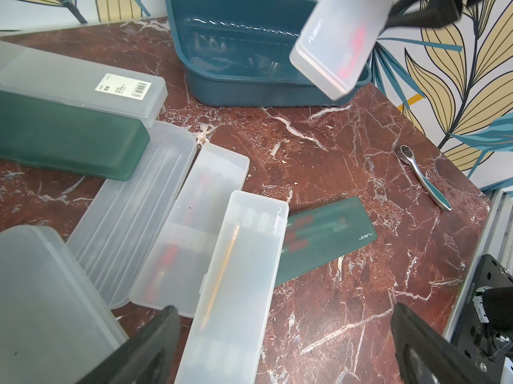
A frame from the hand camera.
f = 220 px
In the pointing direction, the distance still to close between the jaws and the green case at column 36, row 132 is 17.0 cm.
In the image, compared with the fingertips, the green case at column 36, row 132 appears higher.
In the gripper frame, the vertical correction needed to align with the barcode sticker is 7.7 cm up.
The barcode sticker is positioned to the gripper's left.
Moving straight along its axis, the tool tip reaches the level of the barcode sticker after 24.6 cm.
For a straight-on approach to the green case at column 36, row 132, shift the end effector 26.6 cm to the left and 3.6 cm up.
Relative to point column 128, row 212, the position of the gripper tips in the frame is lower.
